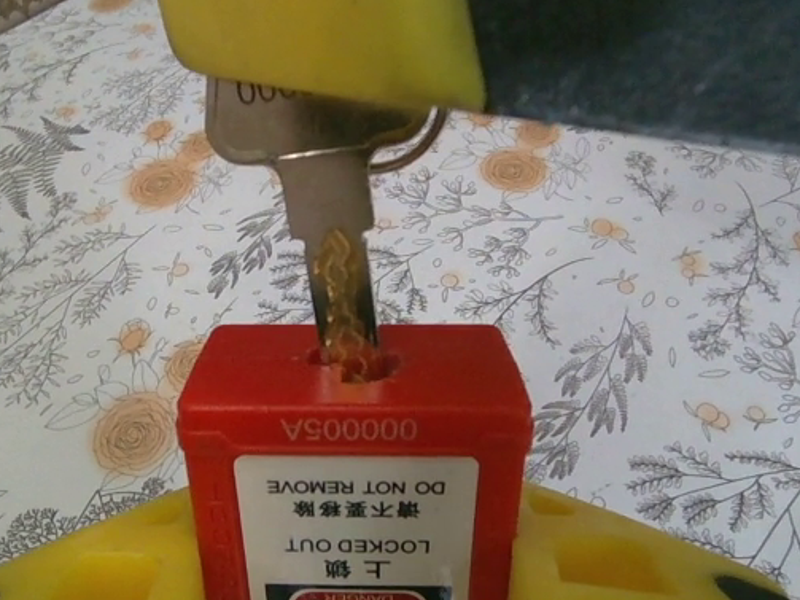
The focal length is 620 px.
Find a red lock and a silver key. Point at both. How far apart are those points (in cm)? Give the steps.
Red lock: at (358, 505), depth ≈ 6.9 cm
Silver key: at (320, 142), depth ≈ 6.3 cm
Gap across the image ≈ 3.9 cm
Depth gap = 6.9 - 6.3 = 0.6 cm
Straight-line distance = √(gap across the image² + depth gap²) = √(3.9² + 0.6²) = 3.9 cm
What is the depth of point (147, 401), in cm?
29.6
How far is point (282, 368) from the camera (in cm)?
7.2
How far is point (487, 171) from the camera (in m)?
0.379
